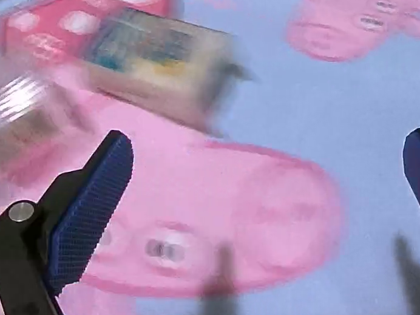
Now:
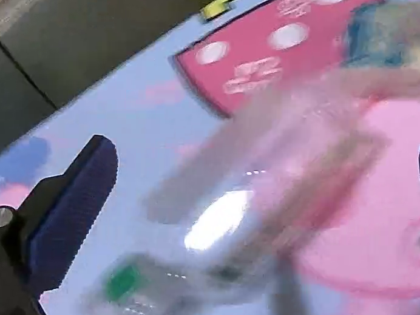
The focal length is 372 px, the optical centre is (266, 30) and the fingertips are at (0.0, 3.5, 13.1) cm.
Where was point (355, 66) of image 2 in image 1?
[86, 60]
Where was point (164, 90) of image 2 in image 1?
out of view
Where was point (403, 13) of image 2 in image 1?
[157, 27]
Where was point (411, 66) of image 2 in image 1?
[126, 74]
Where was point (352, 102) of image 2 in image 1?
[83, 91]
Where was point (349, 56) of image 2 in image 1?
[92, 51]
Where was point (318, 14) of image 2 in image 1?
[110, 9]
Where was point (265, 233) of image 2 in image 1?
out of view
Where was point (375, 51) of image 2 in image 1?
[108, 52]
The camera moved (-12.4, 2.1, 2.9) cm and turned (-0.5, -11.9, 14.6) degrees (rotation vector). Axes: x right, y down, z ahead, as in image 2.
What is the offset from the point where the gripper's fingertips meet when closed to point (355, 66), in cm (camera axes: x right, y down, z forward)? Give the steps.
Same point in image 1: (86, 60)
Lens distortion: too large to triangulate
Depth ≈ 23.5 cm
Right of the camera = (x - centre x) · depth / focal length = (355 - 266) · 23.5 / 372 = 5.6 cm
Down from the camera = (y - centre y) · depth / focal length = (66 - 30) · 23.5 / 372 = 2.3 cm
From the fingertips = (right, down, depth) - fingertips = (5.6, 2.3, 23.5) - (0.0, 3.5, 13.1) = (5.6, -1.2, 10.4) cm
Between the fingers? no
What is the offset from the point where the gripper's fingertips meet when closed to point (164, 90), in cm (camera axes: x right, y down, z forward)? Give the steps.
Same point in image 1: out of view, so can't triangulate
Depth ≈ 32.8 cm
Right of the camera ≈ -9.3 cm
Down from the camera ≈ 5.5 cm
From the fingertips = (right, down, depth) - fingertips = (-9.3, 5.5, 32.8) - (0.0, 3.5, 13.1) = (-9.3, 2.0, 19.7) cm
Between the fingers? no
